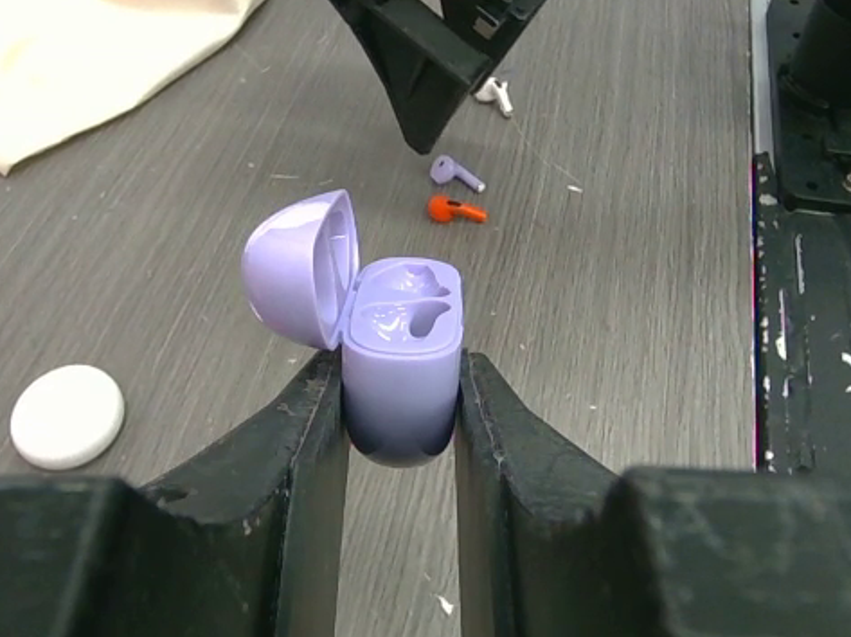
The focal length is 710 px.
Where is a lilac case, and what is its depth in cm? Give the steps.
Position in the image: (393, 310)
Edges: (290, 206), (452, 419)
Apparent span = √((452 - 290)² + (419 - 206)²) = 268 px
Physical span ≈ 4.6 cm
Distance from the camera = focal length × physical span / apparent span = 710 × 4.6 / 268 = 12.2 cm
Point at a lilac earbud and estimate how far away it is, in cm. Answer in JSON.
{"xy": [445, 170], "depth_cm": 40.4}
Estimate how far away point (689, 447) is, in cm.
30.4
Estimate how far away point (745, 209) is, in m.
0.38
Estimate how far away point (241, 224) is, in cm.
40.1
